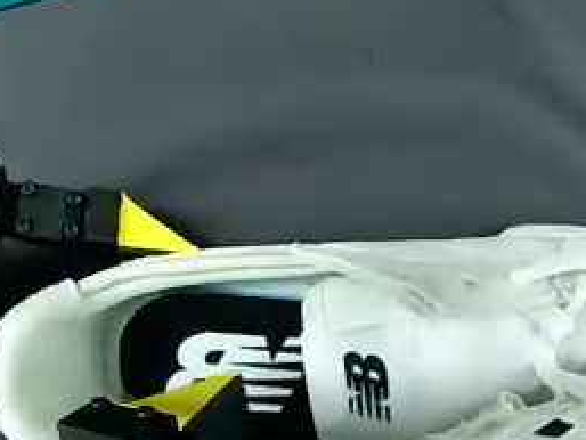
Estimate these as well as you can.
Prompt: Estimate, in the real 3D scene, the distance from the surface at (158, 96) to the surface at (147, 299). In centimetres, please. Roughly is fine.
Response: 11 cm.

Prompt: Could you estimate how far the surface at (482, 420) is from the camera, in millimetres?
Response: 139 mm.

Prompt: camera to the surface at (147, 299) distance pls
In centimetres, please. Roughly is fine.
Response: 17 cm.

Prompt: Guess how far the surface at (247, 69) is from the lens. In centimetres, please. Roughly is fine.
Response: 23 cm.

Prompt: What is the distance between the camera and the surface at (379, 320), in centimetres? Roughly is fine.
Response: 15 cm.

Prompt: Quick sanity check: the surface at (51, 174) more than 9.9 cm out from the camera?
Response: Yes.

